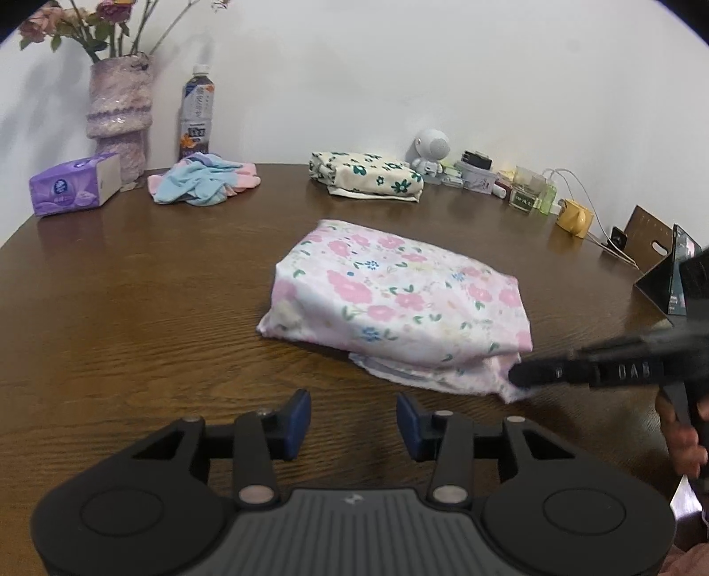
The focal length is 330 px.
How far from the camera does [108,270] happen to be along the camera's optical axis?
24.9 centimetres

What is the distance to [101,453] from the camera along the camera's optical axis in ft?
0.417

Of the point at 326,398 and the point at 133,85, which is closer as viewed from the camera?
the point at 326,398

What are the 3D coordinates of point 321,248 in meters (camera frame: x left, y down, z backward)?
(0.021, -0.046, -0.208)

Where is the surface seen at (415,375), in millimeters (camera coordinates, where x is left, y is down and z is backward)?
(-40, 36, -210)

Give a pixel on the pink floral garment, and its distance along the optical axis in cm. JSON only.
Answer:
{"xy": [399, 301], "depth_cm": 19.0}

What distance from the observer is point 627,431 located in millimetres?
203

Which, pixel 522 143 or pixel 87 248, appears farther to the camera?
pixel 522 143

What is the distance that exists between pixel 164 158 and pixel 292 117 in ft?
0.943

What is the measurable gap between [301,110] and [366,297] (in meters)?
0.607

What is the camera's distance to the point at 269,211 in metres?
0.408

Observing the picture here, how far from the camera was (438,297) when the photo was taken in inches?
7.73

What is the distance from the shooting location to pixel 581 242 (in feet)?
2.183

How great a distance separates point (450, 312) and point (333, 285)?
71 millimetres

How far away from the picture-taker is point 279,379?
19.7 centimetres

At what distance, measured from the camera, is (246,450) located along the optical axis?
0.248 feet

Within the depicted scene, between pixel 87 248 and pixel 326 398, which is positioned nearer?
pixel 326 398

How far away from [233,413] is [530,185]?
0.850 metres
